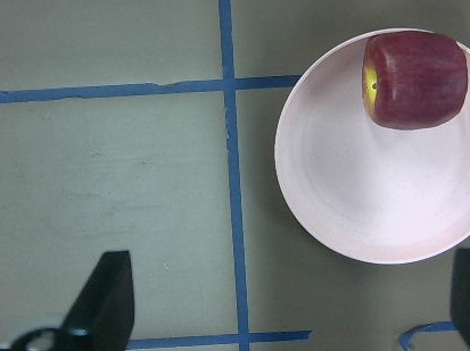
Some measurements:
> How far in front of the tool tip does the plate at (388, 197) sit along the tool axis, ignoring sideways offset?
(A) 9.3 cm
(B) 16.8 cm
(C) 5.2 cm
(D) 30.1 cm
D
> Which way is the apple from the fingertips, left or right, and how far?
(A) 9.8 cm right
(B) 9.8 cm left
A
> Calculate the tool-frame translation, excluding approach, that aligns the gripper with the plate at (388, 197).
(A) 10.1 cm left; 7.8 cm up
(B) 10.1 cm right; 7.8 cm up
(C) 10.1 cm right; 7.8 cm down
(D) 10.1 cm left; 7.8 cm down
C
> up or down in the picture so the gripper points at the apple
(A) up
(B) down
A
